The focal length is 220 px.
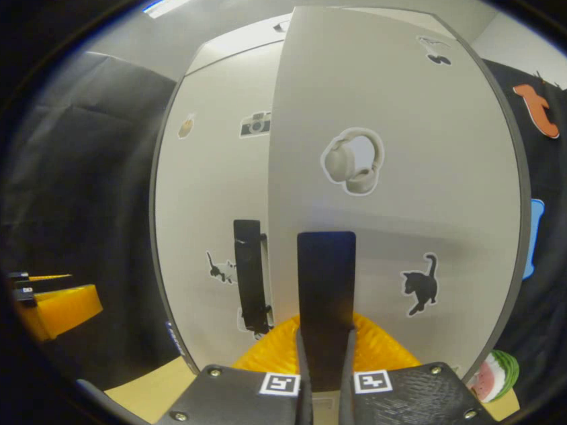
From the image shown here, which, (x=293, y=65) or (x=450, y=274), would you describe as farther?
(x=293, y=65)

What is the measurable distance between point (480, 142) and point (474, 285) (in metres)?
0.134

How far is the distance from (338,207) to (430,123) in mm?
102

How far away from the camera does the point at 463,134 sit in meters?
0.113

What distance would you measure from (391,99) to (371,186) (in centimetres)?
8.2

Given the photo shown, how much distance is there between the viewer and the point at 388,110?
12.7 cm

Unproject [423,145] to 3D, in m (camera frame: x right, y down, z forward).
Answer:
(0.095, -0.057, 0.122)

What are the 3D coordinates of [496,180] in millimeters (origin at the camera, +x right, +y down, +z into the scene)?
(162, -33, 105)

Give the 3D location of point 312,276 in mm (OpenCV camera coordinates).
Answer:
(15, 39, 110)

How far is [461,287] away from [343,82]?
7.99 inches

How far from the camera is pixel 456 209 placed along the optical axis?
116 millimetres

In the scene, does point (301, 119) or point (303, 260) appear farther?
point (301, 119)

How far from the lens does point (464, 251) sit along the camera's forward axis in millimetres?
113

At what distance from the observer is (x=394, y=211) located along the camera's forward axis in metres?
0.128

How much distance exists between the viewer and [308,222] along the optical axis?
140 millimetres

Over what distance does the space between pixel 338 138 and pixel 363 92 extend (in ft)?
0.165

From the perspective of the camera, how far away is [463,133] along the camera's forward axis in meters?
0.113

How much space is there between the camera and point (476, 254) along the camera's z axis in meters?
0.110

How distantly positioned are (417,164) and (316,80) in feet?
0.347

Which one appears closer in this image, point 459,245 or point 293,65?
point 459,245

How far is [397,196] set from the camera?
0.127m
